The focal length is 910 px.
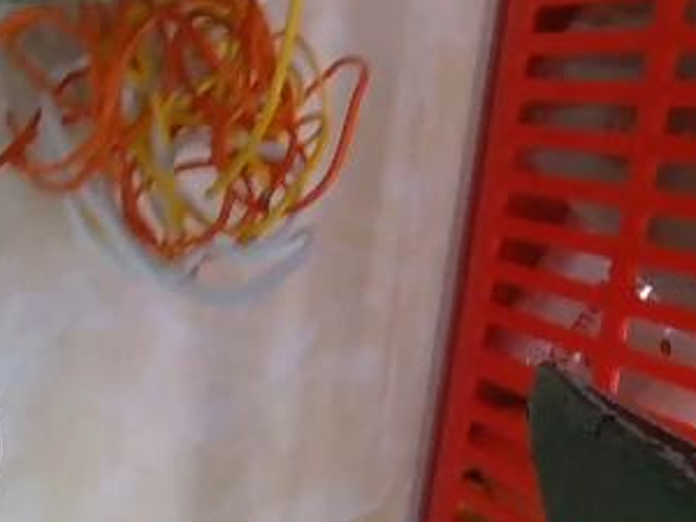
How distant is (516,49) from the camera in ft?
0.956

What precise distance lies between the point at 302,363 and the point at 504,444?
7.3 centimetres

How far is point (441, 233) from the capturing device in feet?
1.000

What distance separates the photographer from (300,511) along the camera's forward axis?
0.280m

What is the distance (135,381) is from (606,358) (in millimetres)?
132

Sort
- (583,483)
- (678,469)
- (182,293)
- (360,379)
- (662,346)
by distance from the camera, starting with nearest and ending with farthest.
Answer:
(678,469) < (583,483) < (182,293) < (662,346) < (360,379)

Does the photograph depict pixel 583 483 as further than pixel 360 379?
No

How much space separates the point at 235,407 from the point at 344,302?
0.048 m

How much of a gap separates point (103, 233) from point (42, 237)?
0.016m

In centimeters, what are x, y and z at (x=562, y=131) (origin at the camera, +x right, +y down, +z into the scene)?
(6.4, -3.9, 27.8)

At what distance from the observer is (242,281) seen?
24.6cm

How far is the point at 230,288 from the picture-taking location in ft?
0.798

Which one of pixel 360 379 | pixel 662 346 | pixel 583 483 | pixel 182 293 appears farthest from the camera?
pixel 360 379

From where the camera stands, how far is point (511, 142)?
11.50 inches

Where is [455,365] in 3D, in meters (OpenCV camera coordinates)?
(0.036, 0.035, 0.308)

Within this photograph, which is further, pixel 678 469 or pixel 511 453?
pixel 511 453

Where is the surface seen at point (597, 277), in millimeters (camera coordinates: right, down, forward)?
(72, 5, 270)

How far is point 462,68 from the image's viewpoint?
297mm

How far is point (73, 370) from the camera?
21.2 cm

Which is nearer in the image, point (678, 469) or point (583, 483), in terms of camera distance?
point (678, 469)

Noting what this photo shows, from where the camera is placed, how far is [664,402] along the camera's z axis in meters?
0.250

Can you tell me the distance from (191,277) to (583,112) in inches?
5.01

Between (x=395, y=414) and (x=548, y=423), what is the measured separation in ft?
0.553
